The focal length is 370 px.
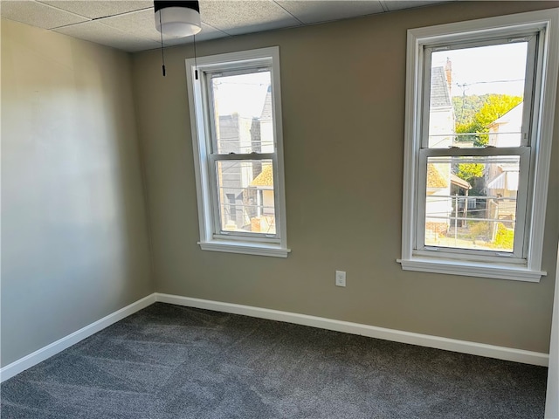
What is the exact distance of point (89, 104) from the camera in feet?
9.41

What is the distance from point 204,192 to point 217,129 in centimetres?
55

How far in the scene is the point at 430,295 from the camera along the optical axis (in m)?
2.58

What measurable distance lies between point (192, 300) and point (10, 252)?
150 centimetres

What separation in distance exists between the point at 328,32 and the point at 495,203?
160 cm

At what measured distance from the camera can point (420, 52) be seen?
2396 millimetres

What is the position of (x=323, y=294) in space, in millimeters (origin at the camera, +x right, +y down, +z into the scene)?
(347, 670, 2891)

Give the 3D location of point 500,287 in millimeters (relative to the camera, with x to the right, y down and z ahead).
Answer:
(1432, 508, 2385)

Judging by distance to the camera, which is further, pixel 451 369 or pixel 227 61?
pixel 227 61

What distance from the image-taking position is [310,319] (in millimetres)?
2957

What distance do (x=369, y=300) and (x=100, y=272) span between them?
7.13 ft

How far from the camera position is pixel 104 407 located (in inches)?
82.8

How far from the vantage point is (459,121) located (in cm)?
240

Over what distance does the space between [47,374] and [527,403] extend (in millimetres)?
2923

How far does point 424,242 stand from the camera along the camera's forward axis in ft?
8.59

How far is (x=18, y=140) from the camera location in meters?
2.39

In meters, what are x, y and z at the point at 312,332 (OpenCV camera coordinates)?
(0.26, 0.96, 2.87)

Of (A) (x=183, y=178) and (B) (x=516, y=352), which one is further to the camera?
(A) (x=183, y=178)

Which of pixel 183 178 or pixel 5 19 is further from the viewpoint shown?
pixel 183 178

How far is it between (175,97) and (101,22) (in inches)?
31.9

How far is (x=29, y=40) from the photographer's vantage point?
242cm
